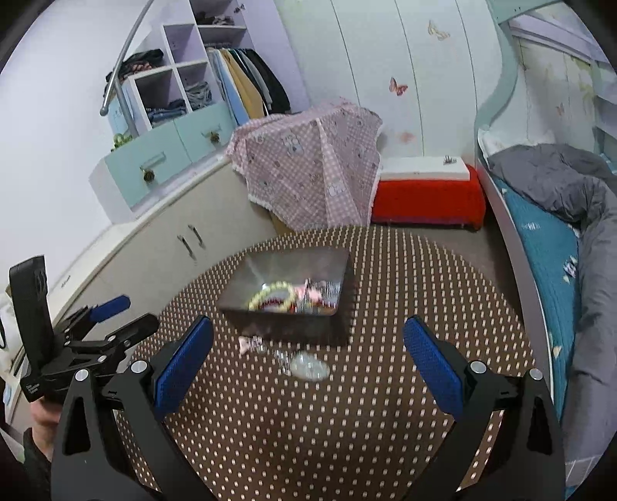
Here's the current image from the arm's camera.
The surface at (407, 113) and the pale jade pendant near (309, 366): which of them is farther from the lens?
the surface at (407, 113)
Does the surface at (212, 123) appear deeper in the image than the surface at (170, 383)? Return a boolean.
true
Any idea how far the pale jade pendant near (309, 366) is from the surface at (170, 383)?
0.189 m
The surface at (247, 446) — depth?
0.173 m
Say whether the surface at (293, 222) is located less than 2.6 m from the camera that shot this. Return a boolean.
true
